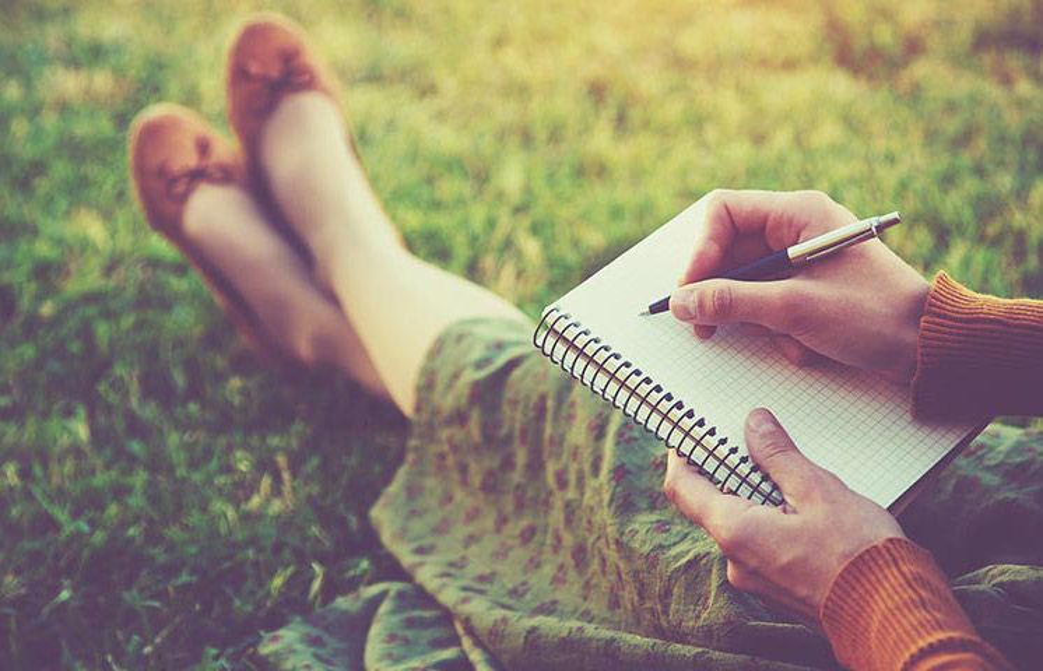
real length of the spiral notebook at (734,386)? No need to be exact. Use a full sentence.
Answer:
The longest side of the spiral notebook at (734,386) is approximately 20 cm.
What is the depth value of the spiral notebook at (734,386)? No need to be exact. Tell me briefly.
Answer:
The depth at the spiral notebook at (734,386) is 71 cm.
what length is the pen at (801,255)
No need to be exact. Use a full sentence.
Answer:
Judging from the image, the pen at (801,255) is about 13 cm long.
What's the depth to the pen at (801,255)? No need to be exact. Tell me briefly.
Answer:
The depth of the pen at (801,255) is 72 cm.
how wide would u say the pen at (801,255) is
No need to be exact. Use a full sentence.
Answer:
To grasp the pen at (801,255), the gripper must open about 1 cm.
